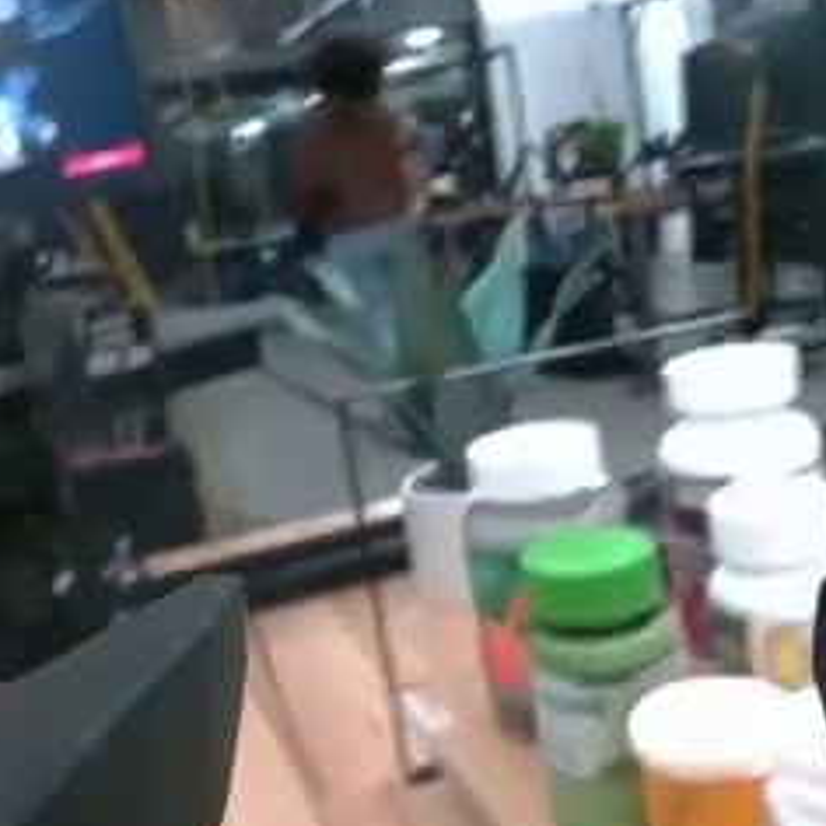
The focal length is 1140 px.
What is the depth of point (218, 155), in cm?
477.9
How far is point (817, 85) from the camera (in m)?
3.91
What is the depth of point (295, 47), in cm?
475.7
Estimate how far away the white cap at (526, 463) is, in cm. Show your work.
Real size ≈ 4.8 cm
Opposite edges: (472, 473), (599, 450)
Size in the image = √((599 − 472)² + (473 − 450)²) = 129 px
Distance from the camera = focal length × real size / size in the image = 1140 × 4.8 / 129 = 42.4 cm
